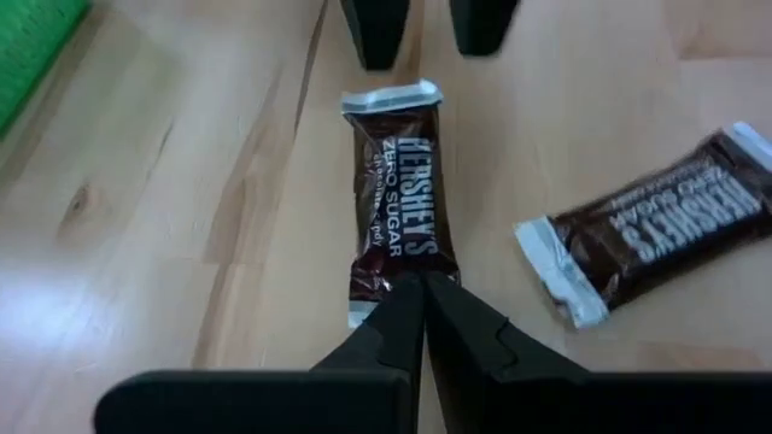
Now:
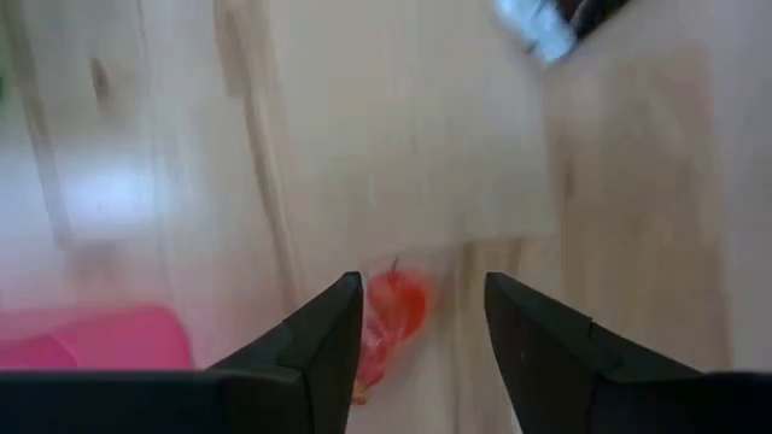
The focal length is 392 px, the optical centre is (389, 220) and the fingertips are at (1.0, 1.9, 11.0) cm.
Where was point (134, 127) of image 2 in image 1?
[88, 256]
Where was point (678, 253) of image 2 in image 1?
out of view
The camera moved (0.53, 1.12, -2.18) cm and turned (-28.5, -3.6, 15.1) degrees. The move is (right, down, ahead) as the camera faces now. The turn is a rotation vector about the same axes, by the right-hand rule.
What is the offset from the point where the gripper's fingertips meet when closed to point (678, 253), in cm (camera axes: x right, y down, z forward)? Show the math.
Match in image 1: out of view, so can't triangulate
Depth by eye ≈ 11.5 cm
Right of the camera = (x - centre x) * depth / focal length = (678 - 389) * 11.5 / 392 = 8.5 cm
Down from the camera = (y - centre y) * depth / focal length = (253 - 220) * 11.5 / 392 = 1.0 cm
Offset = (right, down, depth) - fingertips = (8.5, 1.0, 11.5) - (1.0, 1.9, 11.0) = (7.5, -0.9, 0.5) cm
Between the fingers? no
